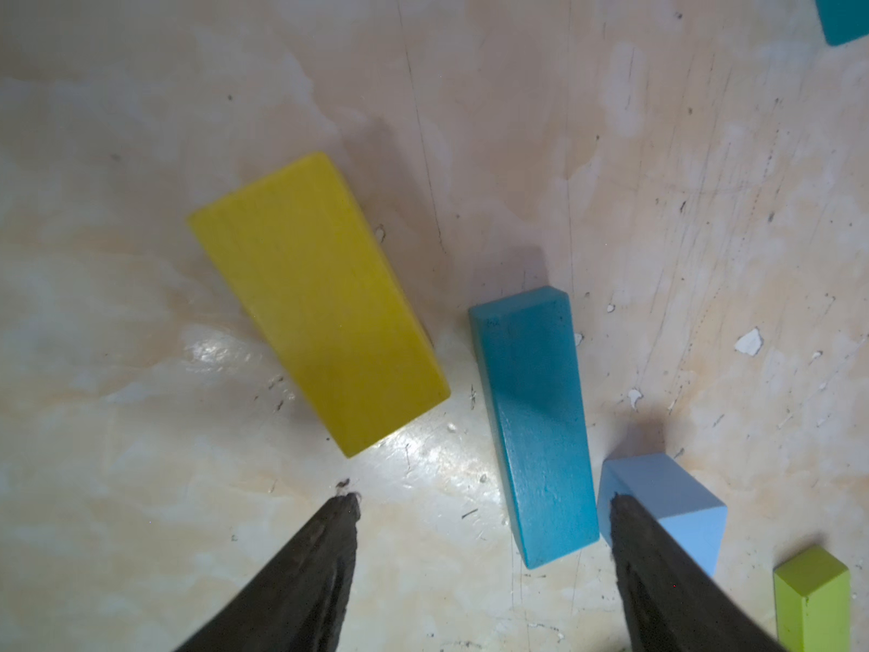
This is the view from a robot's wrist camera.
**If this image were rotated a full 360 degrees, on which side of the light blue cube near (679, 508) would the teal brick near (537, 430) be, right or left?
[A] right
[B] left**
B

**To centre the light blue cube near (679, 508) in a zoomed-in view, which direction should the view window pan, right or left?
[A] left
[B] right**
B

